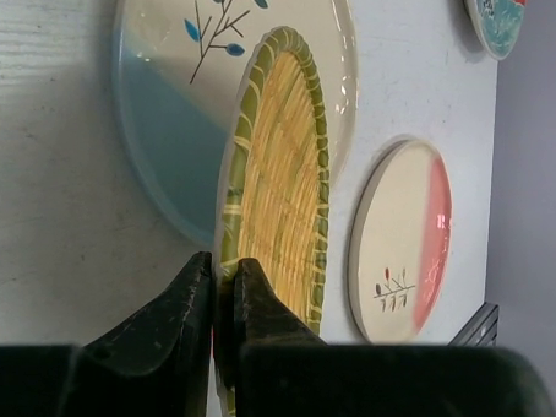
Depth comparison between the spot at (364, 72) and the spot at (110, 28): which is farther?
spot at (364, 72)

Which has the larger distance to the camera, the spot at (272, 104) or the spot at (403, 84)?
spot at (403, 84)

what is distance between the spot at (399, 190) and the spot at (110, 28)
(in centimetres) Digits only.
31.5

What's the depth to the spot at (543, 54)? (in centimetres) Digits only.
68.9

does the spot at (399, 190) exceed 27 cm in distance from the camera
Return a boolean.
true

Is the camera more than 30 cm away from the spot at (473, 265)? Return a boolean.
true

